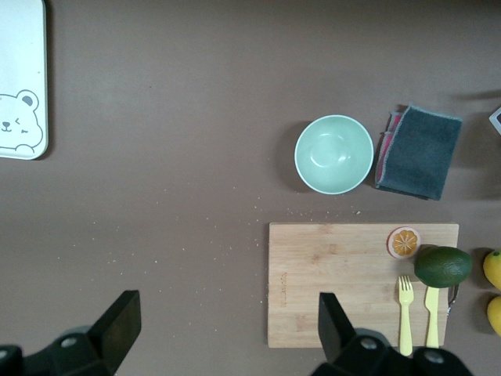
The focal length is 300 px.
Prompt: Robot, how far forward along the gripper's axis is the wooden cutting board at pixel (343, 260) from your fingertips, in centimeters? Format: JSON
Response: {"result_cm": 35.1}

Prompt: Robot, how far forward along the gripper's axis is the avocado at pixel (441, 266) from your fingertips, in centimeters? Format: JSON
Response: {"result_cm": 29.6}

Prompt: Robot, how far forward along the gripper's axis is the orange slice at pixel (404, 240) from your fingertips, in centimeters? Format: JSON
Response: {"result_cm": 34.6}

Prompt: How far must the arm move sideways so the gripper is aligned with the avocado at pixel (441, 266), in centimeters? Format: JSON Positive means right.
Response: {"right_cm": 31.1}

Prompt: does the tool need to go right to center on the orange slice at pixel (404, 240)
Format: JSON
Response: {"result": true}

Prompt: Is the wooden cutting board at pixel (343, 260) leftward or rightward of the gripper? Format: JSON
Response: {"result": "right"}

